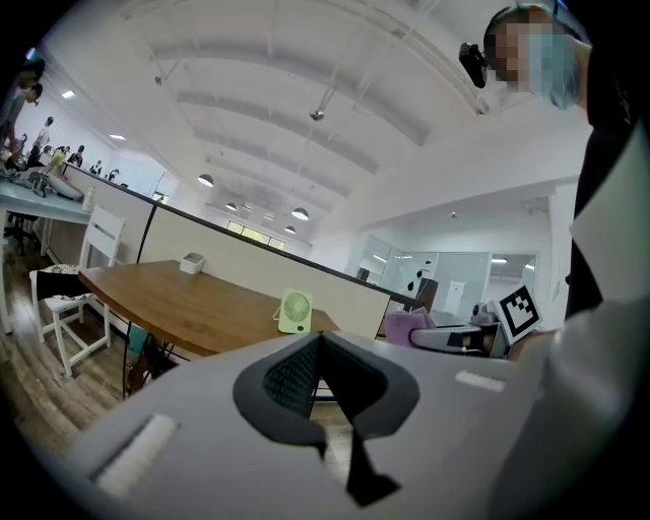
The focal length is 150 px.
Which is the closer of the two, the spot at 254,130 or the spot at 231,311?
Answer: The spot at 231,311
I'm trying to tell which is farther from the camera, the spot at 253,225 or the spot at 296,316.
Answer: The spot at 253,225
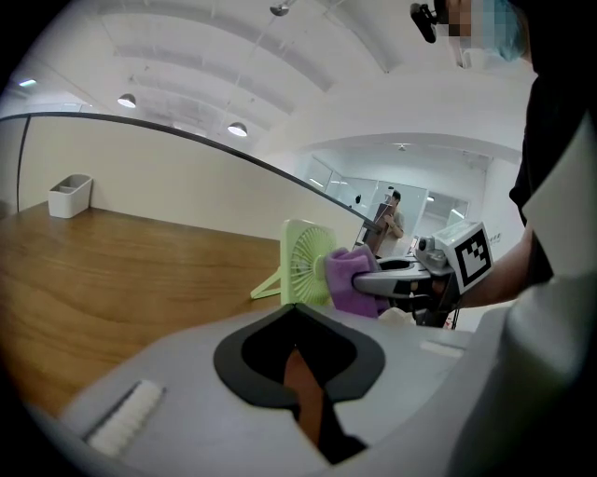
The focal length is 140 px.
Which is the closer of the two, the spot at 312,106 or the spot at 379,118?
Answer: The spot at 379,118
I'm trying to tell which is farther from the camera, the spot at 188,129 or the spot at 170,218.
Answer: The spot at 188,129
